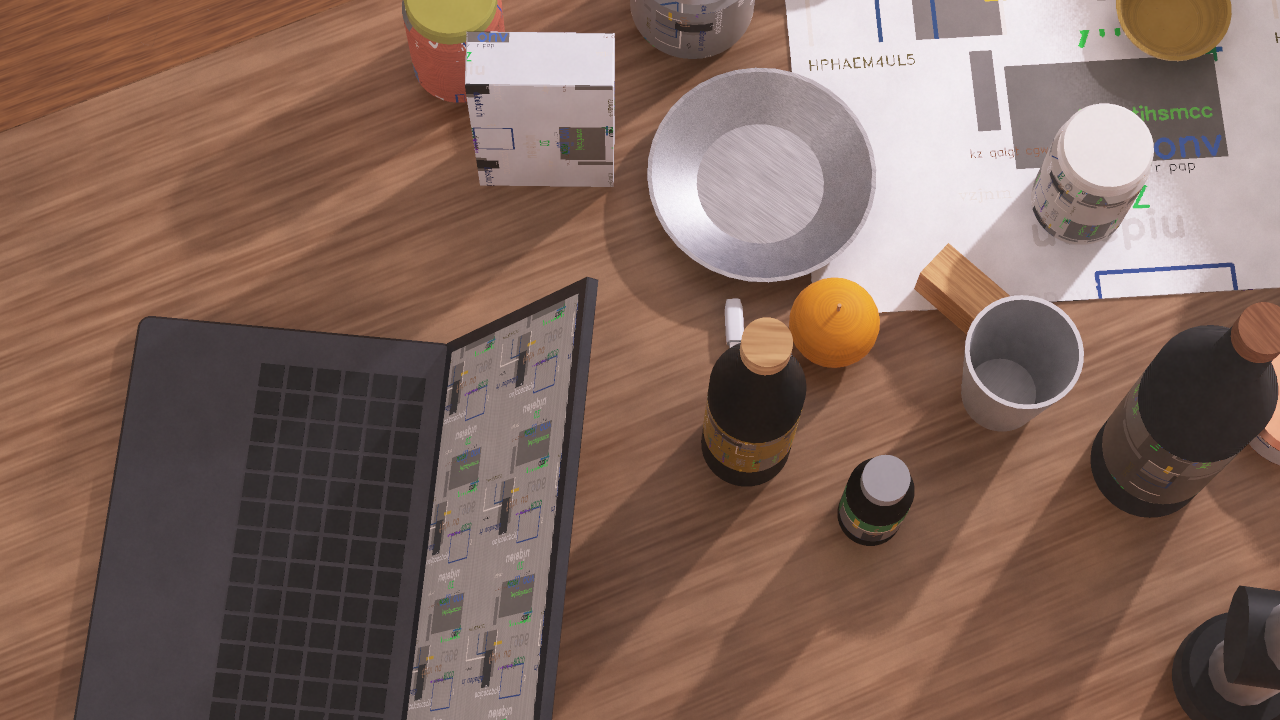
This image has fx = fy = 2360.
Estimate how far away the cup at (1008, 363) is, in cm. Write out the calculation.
Physical size ≈ 8.8 cm
Endpoints: (962, 396), (1070, 319)
Apparent size = √((1070 - 962)² + (396 - 319)²) = 133 px
Distance from the camera = focal length · physical size / apparent size = 2360 · 8.8 / 133 = 156.2 cm
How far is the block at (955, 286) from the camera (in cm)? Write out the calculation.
Physical size ≈ 4.7 cm
Endpoints: (929, 263), (982, 309)
Apparent size = √((982 - 929)² + (309 - 263)²) = 70 px
Distance from the camera = focal length · physical size / apparent size = 2360 · 4.7 / 70 = 158.5 cm
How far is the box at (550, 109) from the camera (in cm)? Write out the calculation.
Physical size ≈ 9.2 cm
Endpoints: (468, 109), (613, 109)
Apparent size = 613 - 468 = 145 px
Distance from the camera = focal length · physical size / apparent size = 2360 · 9.2 / 145 = 149.7 cm
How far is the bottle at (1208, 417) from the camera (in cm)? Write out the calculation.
Physical size ≈ 7.4 cm
Endpoints: (1152, 361), (1241, 450)
Apparent size = √((1241 - 1152)² + (450 - 361)²) = 126 px
Distance from the camera = focal length · physical size / apparent size = 2360 · 7.4 / 126 = 138.6 cm
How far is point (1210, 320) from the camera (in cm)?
161.0
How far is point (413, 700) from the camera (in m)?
1.504
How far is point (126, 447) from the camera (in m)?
1.565
